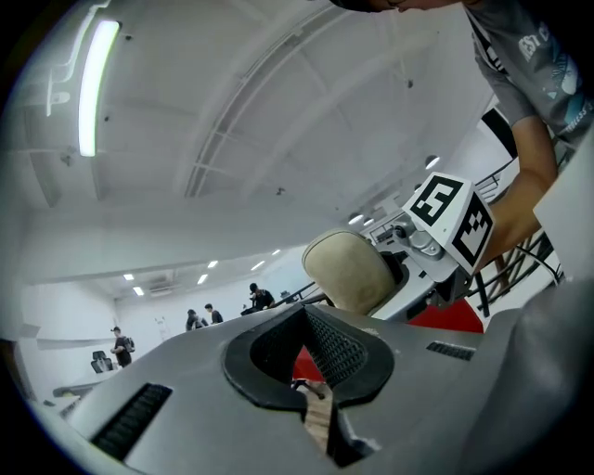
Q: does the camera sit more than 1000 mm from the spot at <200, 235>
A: yes
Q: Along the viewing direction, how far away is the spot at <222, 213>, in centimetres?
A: 276.8 cm
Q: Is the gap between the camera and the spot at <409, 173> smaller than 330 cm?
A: no
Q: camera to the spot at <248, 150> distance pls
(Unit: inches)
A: 92.9 in
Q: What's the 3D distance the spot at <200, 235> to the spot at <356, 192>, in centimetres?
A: 550.9 cm
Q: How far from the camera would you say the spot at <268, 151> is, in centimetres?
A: 262.0 cm
